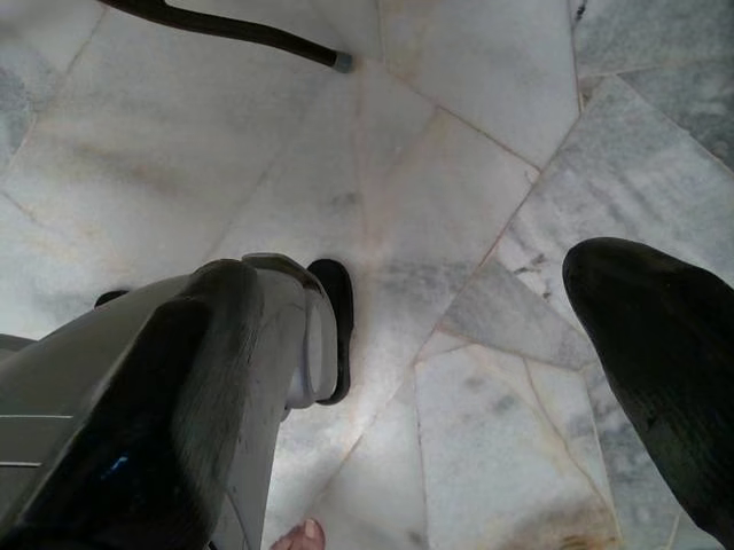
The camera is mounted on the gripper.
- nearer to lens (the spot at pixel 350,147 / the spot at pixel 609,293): the spot at pixel 609,293
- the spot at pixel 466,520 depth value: 63.8 centimeters
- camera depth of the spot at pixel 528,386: 63.1 centimeters
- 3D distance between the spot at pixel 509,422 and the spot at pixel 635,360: 60.8 centimeters
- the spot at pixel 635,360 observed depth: 7.7 centimeters
